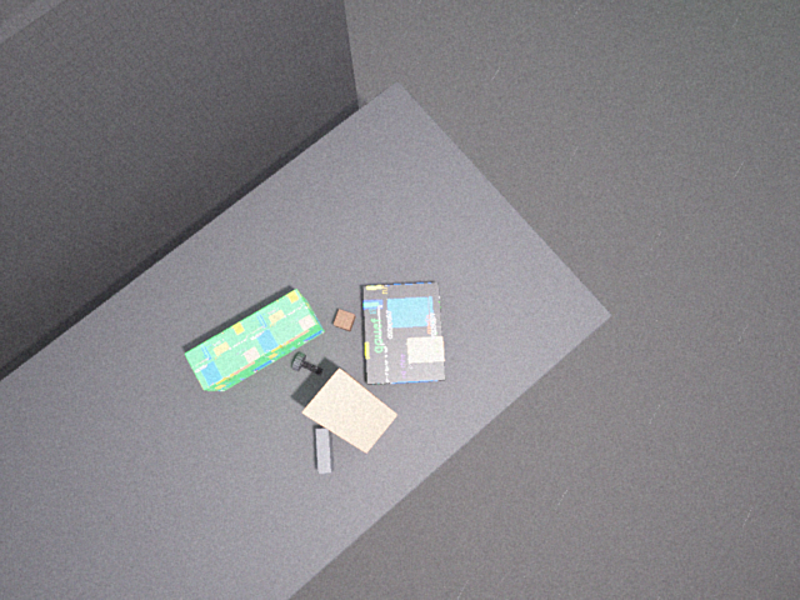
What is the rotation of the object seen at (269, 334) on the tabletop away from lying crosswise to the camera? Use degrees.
about 31°
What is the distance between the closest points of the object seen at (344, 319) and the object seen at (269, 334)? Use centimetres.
about 1.8 centimetres
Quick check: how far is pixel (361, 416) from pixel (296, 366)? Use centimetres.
about 13.1 centimetres
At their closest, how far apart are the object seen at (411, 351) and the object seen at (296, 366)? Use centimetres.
about 6.9 centimetres
